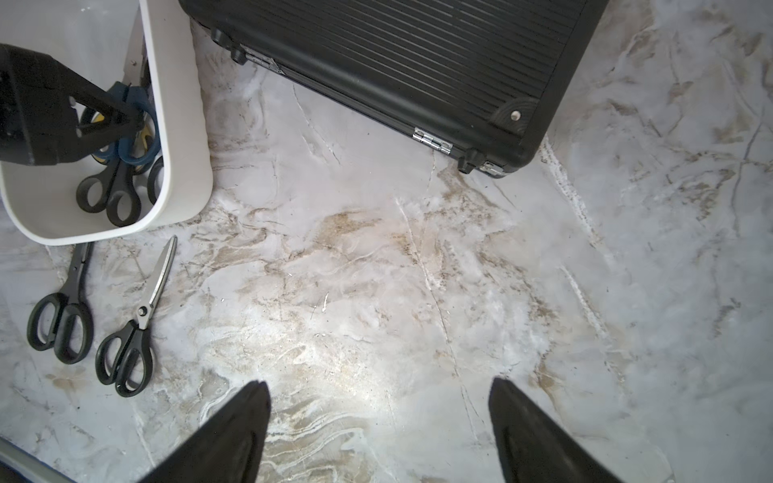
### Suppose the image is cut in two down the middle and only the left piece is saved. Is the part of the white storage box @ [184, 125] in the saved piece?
yes

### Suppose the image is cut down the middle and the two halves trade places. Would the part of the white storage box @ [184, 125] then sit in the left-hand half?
no

